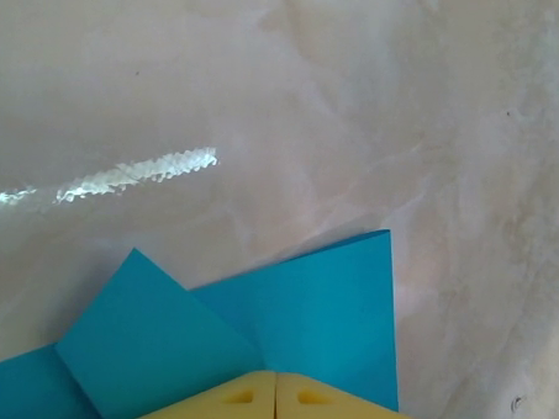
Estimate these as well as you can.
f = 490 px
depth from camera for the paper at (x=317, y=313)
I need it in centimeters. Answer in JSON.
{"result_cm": 10.3}
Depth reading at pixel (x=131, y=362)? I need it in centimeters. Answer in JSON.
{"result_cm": 7.4}
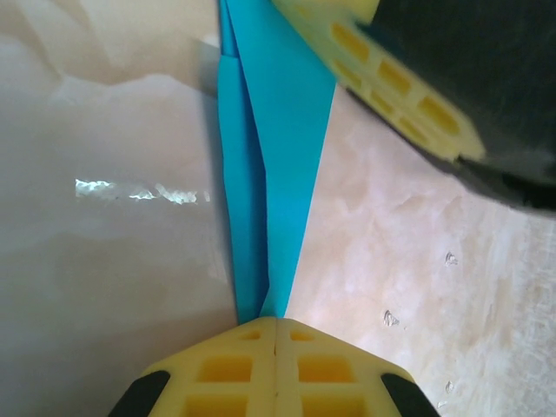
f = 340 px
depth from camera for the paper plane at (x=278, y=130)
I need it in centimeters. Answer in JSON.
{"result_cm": 8.9}
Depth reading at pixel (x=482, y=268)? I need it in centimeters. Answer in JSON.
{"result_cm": 19.4}
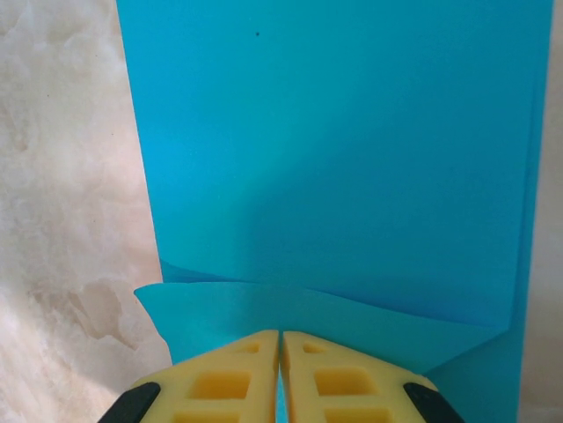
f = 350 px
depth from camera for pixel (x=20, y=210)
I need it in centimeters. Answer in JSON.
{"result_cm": 15.9}
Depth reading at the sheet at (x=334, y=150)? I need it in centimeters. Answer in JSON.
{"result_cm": 7.3}
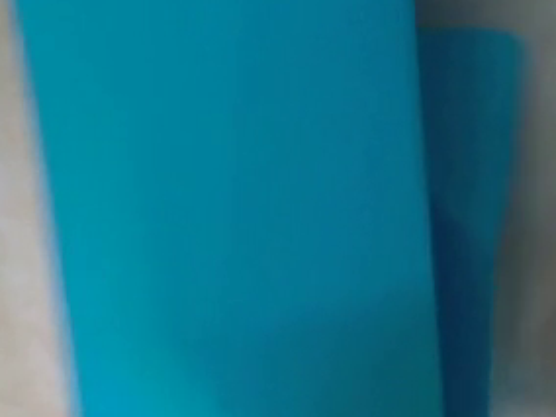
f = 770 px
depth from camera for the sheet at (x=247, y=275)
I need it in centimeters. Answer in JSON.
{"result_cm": 11.3}
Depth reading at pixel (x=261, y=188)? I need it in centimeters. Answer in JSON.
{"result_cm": 10.8}
